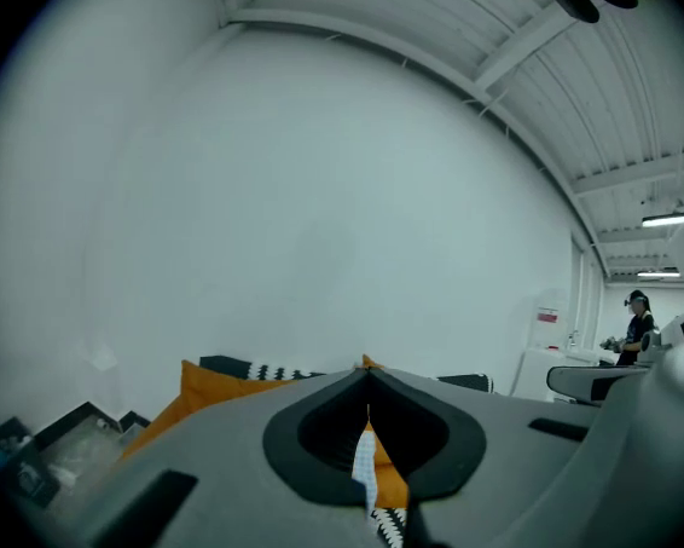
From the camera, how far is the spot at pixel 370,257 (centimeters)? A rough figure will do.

77 cm

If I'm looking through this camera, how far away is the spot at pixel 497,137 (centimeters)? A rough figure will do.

101 cm

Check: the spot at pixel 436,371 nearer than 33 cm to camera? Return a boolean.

False

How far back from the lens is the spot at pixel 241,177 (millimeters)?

682 mm

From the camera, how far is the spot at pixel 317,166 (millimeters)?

743 mm

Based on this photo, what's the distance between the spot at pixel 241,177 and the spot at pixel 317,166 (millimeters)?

327 mm

